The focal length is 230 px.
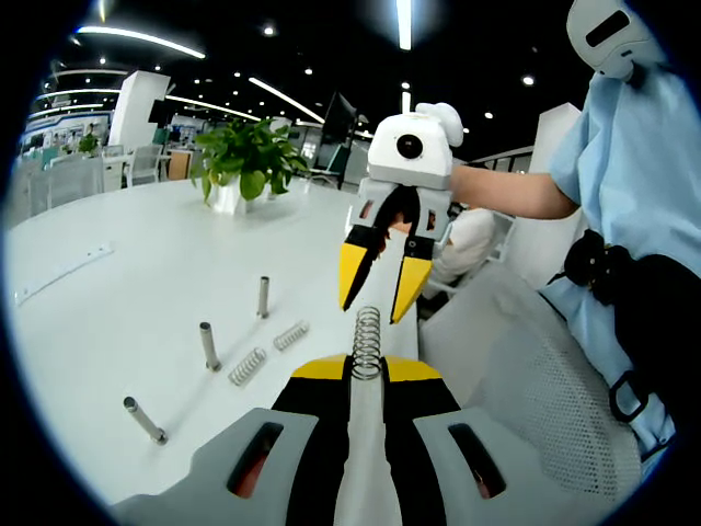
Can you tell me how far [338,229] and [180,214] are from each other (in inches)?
20.26

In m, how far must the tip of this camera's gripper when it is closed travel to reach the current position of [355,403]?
0.126

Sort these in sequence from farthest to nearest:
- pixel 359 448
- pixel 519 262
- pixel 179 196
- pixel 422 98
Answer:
pixel 422 98, pixel 519 262, pixel 179 196, pixel 359 448

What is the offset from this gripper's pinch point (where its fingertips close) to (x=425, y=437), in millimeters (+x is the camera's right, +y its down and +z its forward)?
(15, -7, -67)

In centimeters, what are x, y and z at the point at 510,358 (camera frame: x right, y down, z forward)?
(16.6, 11.4, 19.8)

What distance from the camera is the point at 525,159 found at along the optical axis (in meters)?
3.223

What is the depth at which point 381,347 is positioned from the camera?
0.966 feet

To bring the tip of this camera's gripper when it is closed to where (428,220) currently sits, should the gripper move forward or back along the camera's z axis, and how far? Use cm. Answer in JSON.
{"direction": "forward", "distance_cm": 7.7}

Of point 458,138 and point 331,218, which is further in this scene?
point 331,218

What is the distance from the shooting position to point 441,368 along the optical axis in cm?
26.2

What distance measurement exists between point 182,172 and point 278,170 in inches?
163.63

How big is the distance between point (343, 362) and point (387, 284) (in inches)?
15.54

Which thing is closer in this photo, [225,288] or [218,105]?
[225,288]

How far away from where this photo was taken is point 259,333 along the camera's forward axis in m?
0.253

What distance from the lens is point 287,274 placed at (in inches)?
16.00

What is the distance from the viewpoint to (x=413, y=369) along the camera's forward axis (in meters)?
0.090

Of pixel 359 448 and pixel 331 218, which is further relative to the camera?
pixel 331 218

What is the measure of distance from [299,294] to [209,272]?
0.162m

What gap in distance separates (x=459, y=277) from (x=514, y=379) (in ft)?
3.180

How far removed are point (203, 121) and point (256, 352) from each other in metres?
7.040

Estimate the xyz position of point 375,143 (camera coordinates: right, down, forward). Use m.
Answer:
(0.013, -0.101, 0.190)

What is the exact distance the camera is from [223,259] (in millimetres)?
383

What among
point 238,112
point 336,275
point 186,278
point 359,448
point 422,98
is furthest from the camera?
point 238,112

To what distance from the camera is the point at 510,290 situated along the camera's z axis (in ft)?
0.802

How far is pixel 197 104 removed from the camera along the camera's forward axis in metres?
4.091

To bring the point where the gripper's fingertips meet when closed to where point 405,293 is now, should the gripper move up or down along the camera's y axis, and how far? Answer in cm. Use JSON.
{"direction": "up", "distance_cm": 3.3}

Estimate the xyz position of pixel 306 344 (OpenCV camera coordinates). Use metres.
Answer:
(-0.066, 0.108, 0.264)
